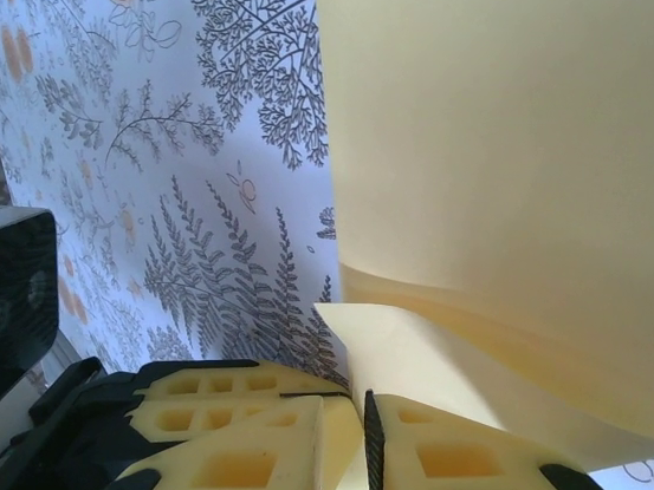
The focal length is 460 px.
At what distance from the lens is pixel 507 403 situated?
0.337 feet

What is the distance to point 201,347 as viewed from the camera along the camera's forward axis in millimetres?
226

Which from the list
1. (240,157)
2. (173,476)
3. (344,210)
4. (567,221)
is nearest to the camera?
(173,476)

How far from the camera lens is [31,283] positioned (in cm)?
12.8

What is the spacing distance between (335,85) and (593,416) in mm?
95

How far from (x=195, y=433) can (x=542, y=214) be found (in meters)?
0.10

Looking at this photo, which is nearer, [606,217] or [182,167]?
[606,217]

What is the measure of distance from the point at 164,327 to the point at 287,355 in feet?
0.38

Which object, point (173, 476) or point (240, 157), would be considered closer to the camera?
point (173, 476)

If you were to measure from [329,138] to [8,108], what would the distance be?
390 millimetres

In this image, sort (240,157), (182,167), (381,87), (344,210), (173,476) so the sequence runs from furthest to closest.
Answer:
(182,167) > (240,157) > (344,210) > (381,87) > (173,476)

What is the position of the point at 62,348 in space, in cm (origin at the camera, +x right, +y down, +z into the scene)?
(-29.2, 11.5, 51.6)

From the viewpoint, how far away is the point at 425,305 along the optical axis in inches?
4.52

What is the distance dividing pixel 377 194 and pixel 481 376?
0.05m

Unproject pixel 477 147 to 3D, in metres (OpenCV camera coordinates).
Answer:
(0.031, -0.020, 0.093)

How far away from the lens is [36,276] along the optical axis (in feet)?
0.43

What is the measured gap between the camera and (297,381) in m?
0.15

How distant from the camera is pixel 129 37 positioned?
0.636 feet

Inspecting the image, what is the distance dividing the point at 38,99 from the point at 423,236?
32.1cm

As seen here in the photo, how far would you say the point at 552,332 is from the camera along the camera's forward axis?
0.09m

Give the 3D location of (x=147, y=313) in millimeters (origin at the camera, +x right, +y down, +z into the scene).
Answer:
(-105, 40, 272)

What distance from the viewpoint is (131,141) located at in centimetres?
22.2

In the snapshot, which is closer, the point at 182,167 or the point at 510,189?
the point at 510,189
